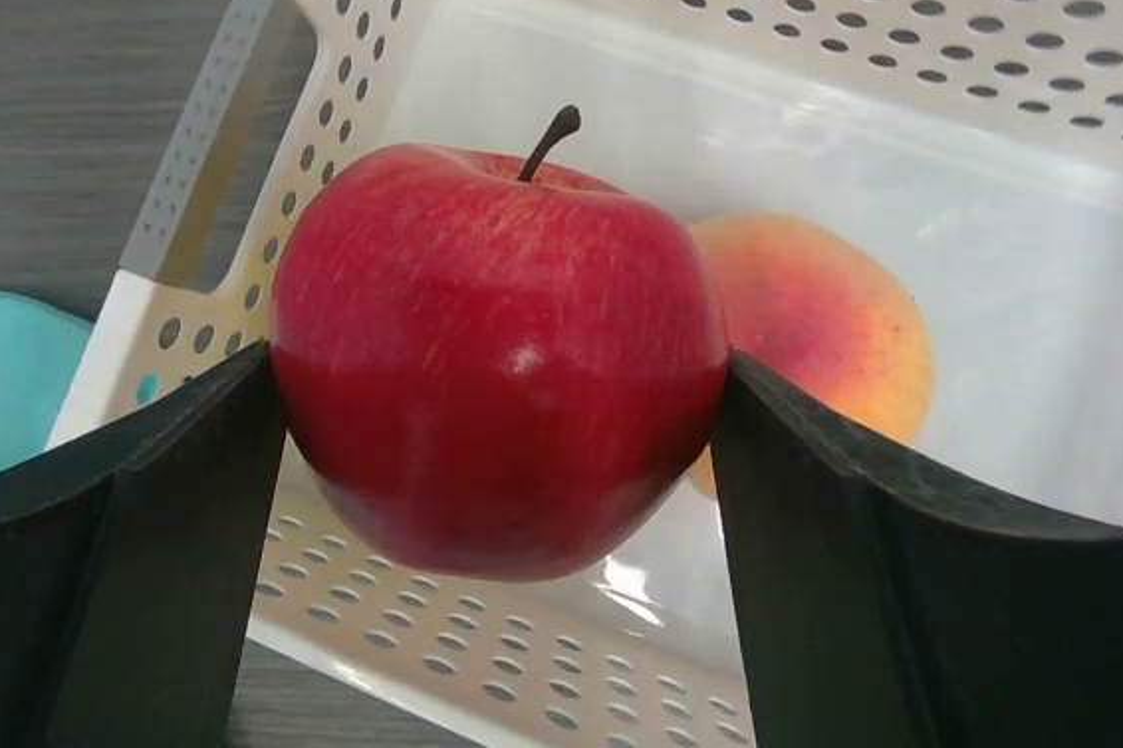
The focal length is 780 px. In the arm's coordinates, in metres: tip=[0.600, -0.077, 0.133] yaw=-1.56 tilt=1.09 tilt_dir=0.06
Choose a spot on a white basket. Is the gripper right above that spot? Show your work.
White basket: pixel (887, 68)
Where the gripper would land: (490, 363)
Offset right in the image ≈ 0.110 m
Offset up in the image ≈ 0.095 m
Image right, in the arm's axes = (cos(yaw), sin(yaw)) = (cos(-1.56), sin(-1.56)) = (0.011, -1.000)
Image up, in the arm's axes = (-sin(yaw), cos(yaw)) = (1.000, 0.011)
Move = offset right · image right + offset up · image up = 0.110 · (0.011, -1.000) + 0.095 · (1.000, 0.011) = (0.096, -0.109) m
Target = tip + move = (0.600, -0.077) + (0.096, -0.109) = (0.696, -0.186) m
Length of the move = √(0.096² + (-0.109)²) = 0.145 m
Lined up (within 0.02 m)? 0.145 ≥ 0.02, so no
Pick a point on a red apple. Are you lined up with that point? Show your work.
Red apple: pixel (499, 336)
Where the gripper would land: (490, 363)
Offset right in the image ≈ 0.005 m
Offset up in the image ≈ -0.001 m
Image right, in the arm's axes = (cos(yaw), sin(yaw)) = (cos(-1.56), sin(-1.56)) = (0.011, -1.000)
Image up, in the arm's axes = (-sin(yaw), cos(yaw)) = (1.000, 0.011)
Move = offset right · image right + offset up · image up = 0.005 · (0.011, -1.000) + (-0.001) · (1.000, 0.011) = (-0.001, -0.005) m
Target = tip + move = (0.600, -0.077) + (-0.001, -0.005) = (0.599, -0.082) m
Length of the move = √((-0.001)² + (-0.005)²) = 0.005 m
Lined up (within 0.02 m)? 0.005 < 0.02, so yes
